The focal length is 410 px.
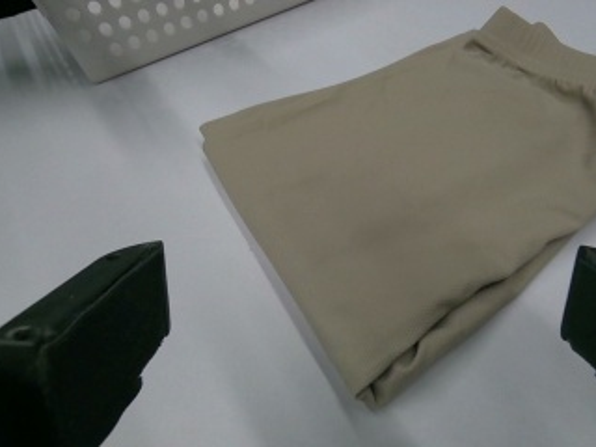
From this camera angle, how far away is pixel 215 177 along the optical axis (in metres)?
0.251

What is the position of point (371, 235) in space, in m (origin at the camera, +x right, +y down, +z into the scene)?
(0.036, 0.006, 0.196)

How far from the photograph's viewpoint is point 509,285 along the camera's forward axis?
0.568 feet

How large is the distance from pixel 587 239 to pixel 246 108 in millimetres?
213

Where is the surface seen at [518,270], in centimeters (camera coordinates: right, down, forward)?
(10.0, 2.2, 17.8)

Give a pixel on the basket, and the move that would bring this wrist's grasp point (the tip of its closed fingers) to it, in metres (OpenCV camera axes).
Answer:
(162, 28), offset (-0.125, -0.164, 0.221)

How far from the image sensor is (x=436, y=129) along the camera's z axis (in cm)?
23.9

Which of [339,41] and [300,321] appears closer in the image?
[300,321]

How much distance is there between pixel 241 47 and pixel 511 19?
0.211 metres

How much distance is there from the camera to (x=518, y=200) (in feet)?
0.641

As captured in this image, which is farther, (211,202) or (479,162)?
(211,202)

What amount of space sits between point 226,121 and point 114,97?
0.114m

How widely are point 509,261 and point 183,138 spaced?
0.214 meters

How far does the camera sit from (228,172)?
241 millimetres

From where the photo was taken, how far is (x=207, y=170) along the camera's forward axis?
0.256 meters

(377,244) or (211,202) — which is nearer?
(377,244)

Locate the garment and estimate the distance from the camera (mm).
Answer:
[451, 196], 203 mm

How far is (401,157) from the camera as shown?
228 millimetres

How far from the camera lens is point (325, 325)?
0.561 ft
